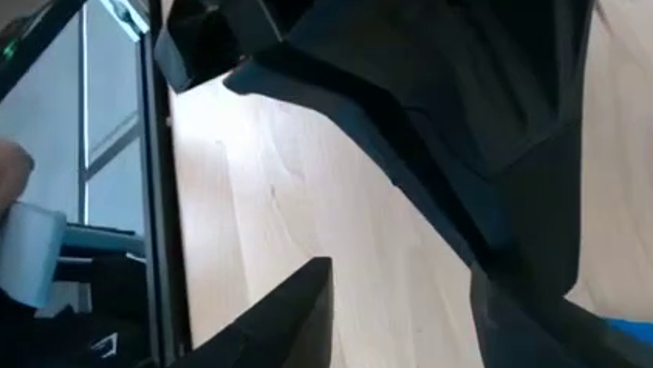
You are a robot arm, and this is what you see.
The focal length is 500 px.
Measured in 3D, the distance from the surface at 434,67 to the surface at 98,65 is 40.6 cm.
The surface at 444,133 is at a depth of 8.5 cm.
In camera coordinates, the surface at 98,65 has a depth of 42.2 cm.
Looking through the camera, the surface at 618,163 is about 14.8 cm away.
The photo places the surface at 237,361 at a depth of 6.2 cm.
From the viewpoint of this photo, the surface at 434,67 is 7.9 cm away.
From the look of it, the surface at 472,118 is 8.3 cm from the camera.
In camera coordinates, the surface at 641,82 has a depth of 14.9 cm.
